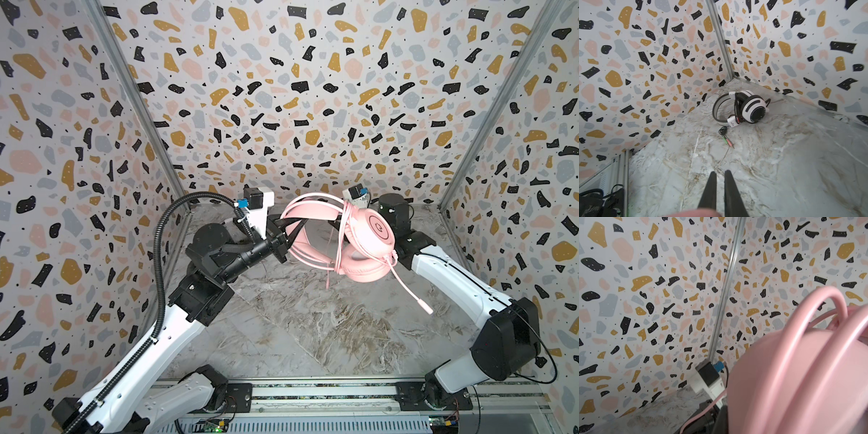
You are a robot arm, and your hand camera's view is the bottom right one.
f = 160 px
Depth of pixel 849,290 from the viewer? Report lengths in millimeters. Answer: ~608 mm.
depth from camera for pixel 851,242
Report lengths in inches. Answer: ~23.7 in.
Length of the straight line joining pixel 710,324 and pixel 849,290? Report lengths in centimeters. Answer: ~67.3 cm.
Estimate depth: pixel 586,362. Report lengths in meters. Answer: ~0.525 m.
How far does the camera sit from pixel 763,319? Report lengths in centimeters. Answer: ~81.7 cm.
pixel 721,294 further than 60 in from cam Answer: No.
